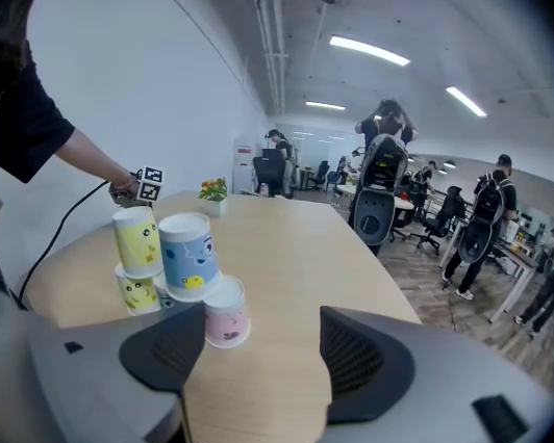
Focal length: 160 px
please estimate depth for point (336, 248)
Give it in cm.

47.4 centimetres.

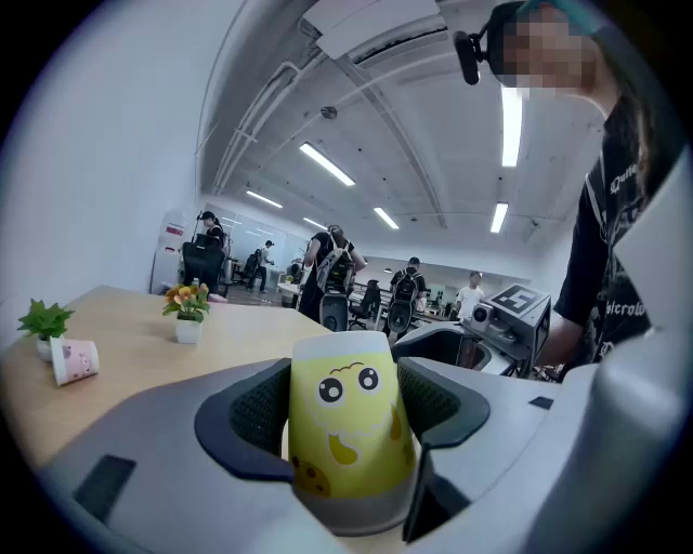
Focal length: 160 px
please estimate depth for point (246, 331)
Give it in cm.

49.7 centimetres.

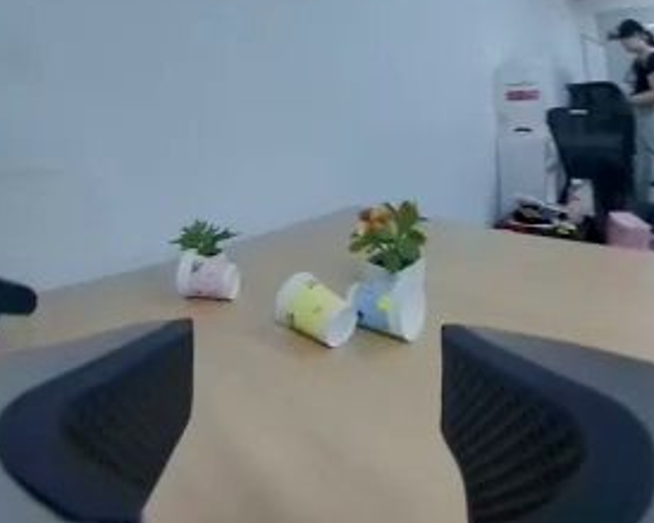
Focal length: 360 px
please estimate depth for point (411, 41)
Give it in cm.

121.9 centimetres.

